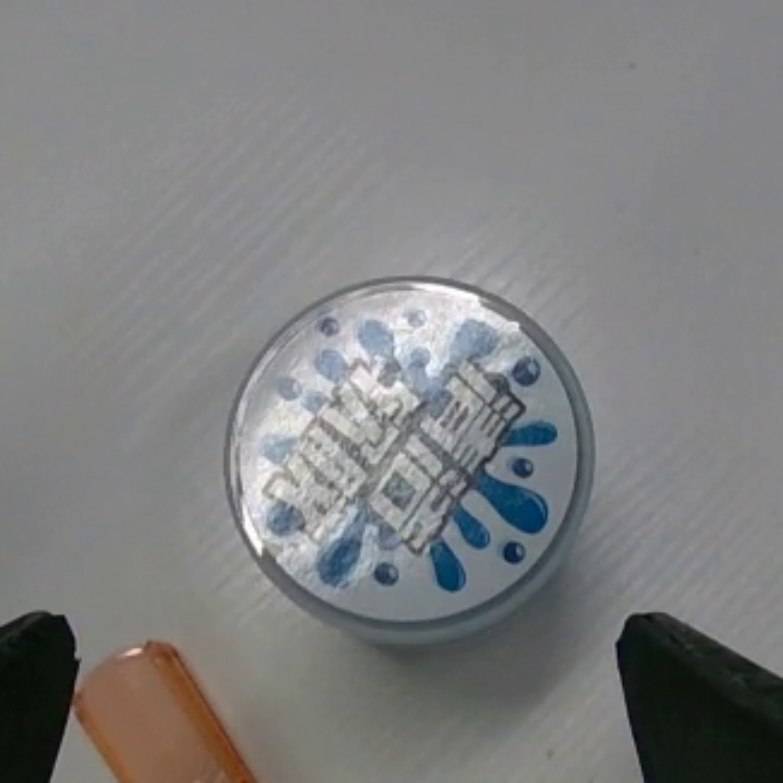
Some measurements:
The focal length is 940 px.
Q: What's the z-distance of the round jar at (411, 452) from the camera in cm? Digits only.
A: 16.8
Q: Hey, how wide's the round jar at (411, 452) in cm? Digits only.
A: 6.5
